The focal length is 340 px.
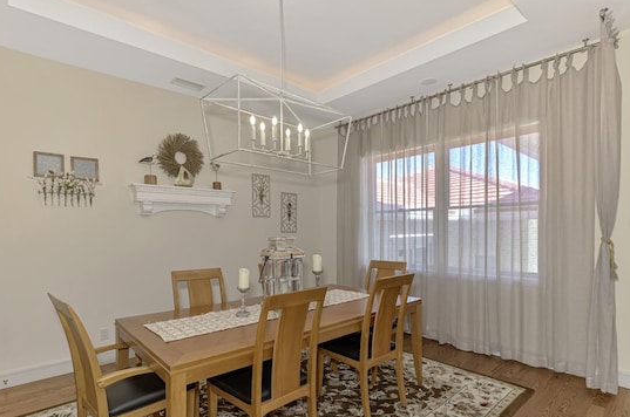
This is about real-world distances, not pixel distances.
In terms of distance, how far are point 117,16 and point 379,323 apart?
3.22m

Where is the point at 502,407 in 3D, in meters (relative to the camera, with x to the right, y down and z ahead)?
(1.35, 1.44, 2.50)

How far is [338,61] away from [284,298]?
2890 millimetres

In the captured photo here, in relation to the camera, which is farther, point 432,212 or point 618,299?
point 432,212

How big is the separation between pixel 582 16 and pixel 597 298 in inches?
84.2

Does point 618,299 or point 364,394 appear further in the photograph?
point 618,299

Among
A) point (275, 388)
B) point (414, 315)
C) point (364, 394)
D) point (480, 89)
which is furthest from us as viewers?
point (480, 89)

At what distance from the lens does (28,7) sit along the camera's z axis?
2387 mm

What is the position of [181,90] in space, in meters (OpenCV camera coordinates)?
(-1.50, -1.31, 3.79)

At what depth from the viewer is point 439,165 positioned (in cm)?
395

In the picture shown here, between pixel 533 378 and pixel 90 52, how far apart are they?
474 centimetres

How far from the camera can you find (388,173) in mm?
4454

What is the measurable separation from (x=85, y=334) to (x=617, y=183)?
12.0ft

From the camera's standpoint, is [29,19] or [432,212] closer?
[29,19]

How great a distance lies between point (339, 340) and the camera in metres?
2.65

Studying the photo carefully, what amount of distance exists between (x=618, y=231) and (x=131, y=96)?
4605mm

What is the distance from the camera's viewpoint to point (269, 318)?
2254 mm

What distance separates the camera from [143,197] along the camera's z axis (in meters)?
3.41

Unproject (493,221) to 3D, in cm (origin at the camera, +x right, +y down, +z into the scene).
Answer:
(178, 14, 355)

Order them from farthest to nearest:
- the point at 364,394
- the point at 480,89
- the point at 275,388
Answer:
1. the point at 480,89
2. the point at 364,394
3. the point at 275,388

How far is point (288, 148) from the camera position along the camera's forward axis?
241 cm

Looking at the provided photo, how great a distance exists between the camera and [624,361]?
2866 millimetres

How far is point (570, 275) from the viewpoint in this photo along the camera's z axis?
306 centimetres
